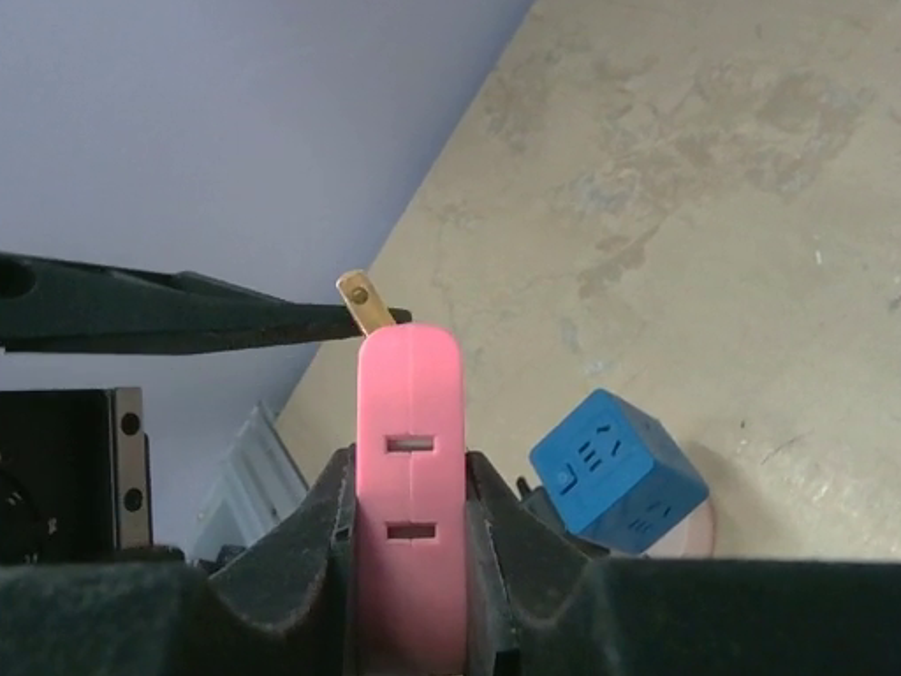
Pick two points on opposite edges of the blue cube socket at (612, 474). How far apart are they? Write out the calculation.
Physical span ≈ 8.0 cm
Edges: (565, 417), (662, 534)
Apparent span = √((662 - 565)² + (534 - 417)²) = 152 px
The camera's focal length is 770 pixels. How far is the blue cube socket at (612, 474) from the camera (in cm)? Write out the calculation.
Distance from the camera = focal length · physical span / apparent span = 770 · 8.0 / 152 = 40.5 cm
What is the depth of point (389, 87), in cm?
76.1
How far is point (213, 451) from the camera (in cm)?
84.1
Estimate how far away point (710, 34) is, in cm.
57.3
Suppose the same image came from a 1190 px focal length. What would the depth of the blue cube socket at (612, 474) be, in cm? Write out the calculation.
Distance from the camera = focal length · physical span / apparent span = 1190 · 8.0 / 152 = 62.6 cm
